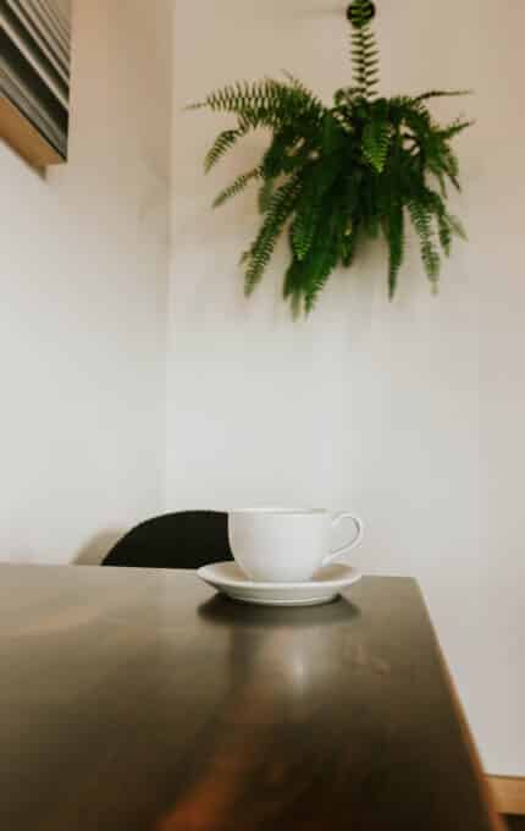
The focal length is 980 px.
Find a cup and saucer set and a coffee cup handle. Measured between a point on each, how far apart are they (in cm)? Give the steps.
Cup and saucer set: at (285, 557), depth ≈ 86.2 cm
Coffee cup handle: at (348, 544), depth ≈ 95.3 cm
Difference in the image plane ≈ 6.4 cm
Depth difference = 95.3 − 86.2 = 9.1 cm
Straight-line distance = √(difference in the image plane² + depth difference²) = √(6.4² + 9.1²) = 11.1 cm
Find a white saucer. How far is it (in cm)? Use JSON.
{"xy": [280, 590], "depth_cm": 83.7}
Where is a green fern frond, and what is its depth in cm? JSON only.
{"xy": [270, 232], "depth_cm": 205.3}
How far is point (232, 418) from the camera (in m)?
2.224
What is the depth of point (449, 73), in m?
2.201
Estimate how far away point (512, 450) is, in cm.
207.6
